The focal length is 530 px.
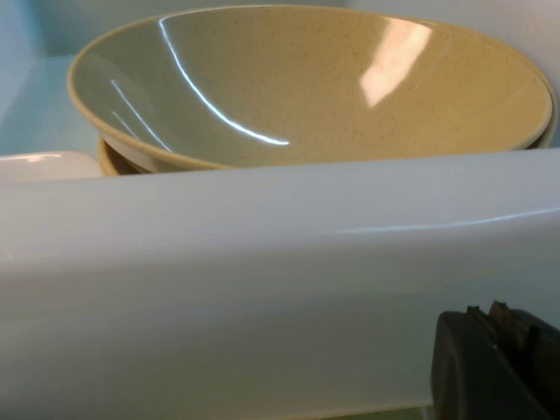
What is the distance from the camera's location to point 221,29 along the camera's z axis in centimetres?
33.2

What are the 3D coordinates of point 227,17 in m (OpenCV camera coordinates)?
(-0.033, -0.121, 0.333)

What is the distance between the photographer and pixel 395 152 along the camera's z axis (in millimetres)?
316

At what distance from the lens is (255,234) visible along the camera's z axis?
0.410 feet

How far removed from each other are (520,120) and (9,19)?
459 mm

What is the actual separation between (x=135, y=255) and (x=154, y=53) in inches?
8.59

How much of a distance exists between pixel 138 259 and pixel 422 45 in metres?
0.264

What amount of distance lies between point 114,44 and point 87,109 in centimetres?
7.6

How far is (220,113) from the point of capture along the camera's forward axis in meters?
0.336

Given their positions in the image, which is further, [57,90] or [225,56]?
[57,90]

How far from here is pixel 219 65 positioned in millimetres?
333

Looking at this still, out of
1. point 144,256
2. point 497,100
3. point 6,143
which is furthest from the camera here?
point 6,143

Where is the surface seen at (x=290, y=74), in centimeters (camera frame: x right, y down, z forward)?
(0.7, -8.9, 34.7)

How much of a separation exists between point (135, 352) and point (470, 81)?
0.234 m

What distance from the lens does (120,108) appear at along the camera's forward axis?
0.270 m

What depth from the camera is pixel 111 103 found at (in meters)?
0.264

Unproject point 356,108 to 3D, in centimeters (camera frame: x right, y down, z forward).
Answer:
(4.9, -6.6, 34.0)

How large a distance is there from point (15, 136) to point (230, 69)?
20.6 centimetres

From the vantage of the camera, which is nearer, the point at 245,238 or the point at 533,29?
the point at 245,238

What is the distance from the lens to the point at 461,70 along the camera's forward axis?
30.0cm

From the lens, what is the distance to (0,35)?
0.474m

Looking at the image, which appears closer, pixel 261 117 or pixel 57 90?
pixel 261 117

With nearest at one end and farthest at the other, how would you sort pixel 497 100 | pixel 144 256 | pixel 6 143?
pixel 144 256, pixel 497 100, pixel 6 143
